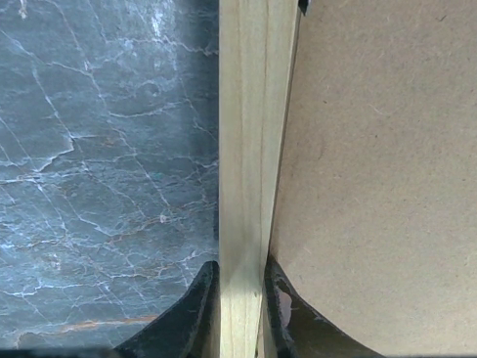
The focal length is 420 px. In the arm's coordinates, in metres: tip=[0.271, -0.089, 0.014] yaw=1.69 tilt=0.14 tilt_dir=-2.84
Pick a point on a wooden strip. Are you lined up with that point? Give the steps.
Wooden strip: pixel (257, 4)
Where the gripper would land: (242, 271)
Gap right in the image ≈ 0.004 m
Gap up in the image ≈ 0.090 m
Image right, in the arm's axes = (cos(yaw), sin(yaw)) = (cos(1.69), sin(1.69)) = (-0.119, 0.993)
Image up, in the arm's axes = (-sin(yaw), cos(yaw)) = (-0.993, -0.119)
Move = gap right · image right + gap up · image up = 0.004 · (-0.119, 0.993) + 0.090 · (-0.993, -0.119) = (-0.090, -0.007) m
New position = tip + move = (0.271, -0.089) + (-0.090, -0.007) = (0.181, -0.096) m
Length of the move = √((-0.090)² + (-0.007)²) = 0.090 m
Lined up (within 0.02 m)? 0.090 ≥ 0.02, so no
